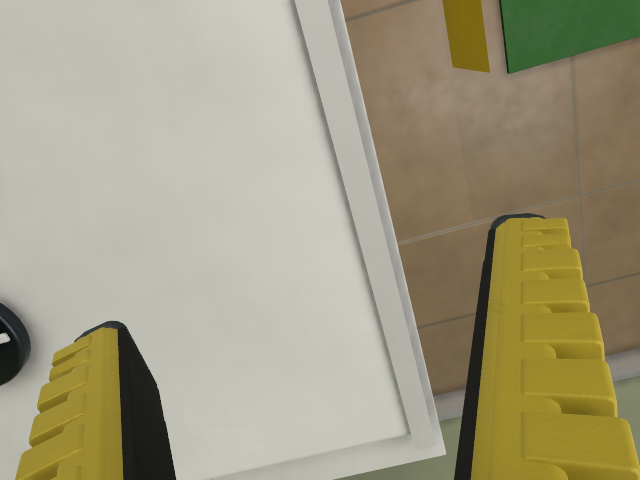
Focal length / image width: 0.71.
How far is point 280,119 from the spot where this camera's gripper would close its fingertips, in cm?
21.5

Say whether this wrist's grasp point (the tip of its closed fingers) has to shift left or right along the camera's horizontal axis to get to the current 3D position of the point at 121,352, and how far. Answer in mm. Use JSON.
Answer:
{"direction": "left", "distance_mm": 50}

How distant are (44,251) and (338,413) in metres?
0.29

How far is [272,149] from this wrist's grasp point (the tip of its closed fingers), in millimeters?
214

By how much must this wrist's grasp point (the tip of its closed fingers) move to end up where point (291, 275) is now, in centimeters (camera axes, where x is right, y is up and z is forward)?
(-2.1, -0.7, 23.3)

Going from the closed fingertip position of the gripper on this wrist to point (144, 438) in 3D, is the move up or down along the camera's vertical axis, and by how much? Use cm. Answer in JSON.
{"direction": "down", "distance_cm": 2.1}

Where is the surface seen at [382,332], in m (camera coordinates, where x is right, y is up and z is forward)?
(0.054, -0.079, 0.395)

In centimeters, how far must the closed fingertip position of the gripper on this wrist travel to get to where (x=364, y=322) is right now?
26.0

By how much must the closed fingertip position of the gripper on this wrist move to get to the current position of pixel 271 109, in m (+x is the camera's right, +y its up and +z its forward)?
(-0.032, 0.112, 0.183)

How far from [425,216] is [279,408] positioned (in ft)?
3.14

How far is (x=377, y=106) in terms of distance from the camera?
1176mm

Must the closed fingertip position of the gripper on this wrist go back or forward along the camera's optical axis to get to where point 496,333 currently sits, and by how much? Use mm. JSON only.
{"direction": "back", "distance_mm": 54}

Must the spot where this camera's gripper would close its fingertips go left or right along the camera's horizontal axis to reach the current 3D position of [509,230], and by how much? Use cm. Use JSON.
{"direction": "right", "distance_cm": 5.1}

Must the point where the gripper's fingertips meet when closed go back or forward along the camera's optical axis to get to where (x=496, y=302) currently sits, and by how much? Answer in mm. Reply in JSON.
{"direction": "back", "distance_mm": 45}

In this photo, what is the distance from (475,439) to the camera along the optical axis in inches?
2.67

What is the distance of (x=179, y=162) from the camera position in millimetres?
334

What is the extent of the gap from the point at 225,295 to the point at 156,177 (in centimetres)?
10.8

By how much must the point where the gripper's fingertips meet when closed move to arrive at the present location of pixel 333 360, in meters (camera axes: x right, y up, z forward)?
(0.014, -0.085, 0.267)

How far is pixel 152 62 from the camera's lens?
12.13 inches

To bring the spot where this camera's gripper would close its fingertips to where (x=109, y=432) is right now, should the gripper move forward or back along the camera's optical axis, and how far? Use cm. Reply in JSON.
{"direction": "back", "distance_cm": 4.8}
